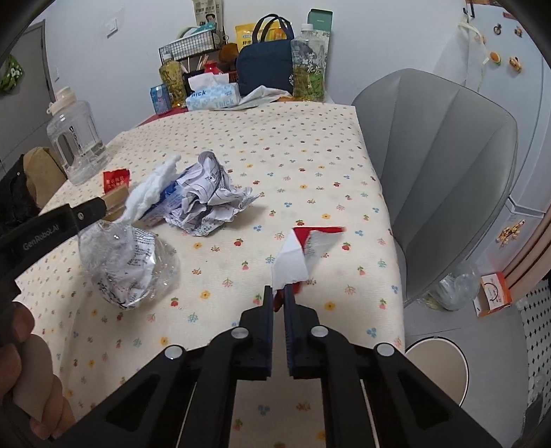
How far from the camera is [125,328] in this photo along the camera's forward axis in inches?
4.93

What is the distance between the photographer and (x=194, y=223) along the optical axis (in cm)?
18.1

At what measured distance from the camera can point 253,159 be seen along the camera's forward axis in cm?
28.0

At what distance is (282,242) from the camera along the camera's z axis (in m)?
0.178

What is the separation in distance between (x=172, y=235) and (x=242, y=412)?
0.537ft

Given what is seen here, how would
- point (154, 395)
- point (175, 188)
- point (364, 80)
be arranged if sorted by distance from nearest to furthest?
point (154, 395), point (175, 188), point (364, 80)

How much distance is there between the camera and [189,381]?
5.8 centimetres

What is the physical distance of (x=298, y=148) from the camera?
0.980 feet

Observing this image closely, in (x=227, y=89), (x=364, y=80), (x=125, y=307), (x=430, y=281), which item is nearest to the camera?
(x=125, y=307)

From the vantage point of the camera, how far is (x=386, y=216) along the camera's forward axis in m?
0.198

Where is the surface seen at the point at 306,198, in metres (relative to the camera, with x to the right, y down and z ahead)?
(0.032, -0.026, 0.217)

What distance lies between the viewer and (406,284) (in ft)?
1.441

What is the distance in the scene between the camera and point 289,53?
1.532 ft

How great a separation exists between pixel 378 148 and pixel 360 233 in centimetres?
45.6

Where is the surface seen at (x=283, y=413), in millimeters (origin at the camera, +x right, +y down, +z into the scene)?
(5, 107, 88)

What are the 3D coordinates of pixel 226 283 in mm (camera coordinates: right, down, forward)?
(-37, 44, 154)

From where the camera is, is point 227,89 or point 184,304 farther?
point 227,89

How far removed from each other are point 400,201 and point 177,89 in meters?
0.856

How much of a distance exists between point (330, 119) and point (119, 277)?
0.437 meters

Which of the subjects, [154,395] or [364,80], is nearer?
[154,395]

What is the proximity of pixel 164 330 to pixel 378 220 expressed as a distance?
8.12 inches

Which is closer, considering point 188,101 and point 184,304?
point 184,304

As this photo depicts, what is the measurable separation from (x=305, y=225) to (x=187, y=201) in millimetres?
103
